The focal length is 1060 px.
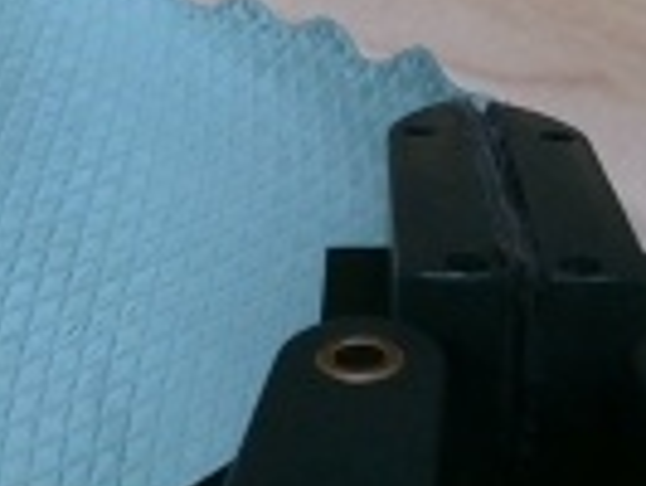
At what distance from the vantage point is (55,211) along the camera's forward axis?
12.0cm

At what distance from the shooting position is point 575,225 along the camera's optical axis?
0.09 m

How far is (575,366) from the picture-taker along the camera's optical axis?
7.9cm

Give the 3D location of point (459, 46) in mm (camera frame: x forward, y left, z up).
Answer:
(155, -20, 29)

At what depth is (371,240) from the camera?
11.8 centimetres

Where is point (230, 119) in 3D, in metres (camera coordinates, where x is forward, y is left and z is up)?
(0.130, 0.011, 0.015)

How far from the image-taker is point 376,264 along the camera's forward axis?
94 millimetres

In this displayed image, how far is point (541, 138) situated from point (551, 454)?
0.04 metres

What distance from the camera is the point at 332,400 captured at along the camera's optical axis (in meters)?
0.07

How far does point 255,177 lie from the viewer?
0.408 feet

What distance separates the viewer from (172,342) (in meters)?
0.11

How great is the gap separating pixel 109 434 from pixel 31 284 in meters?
0.02

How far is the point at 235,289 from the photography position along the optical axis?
0.12 m

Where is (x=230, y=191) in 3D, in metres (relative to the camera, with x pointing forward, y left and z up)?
(0.123, 0.010, 0.006)

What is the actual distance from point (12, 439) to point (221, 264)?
1.08 inches
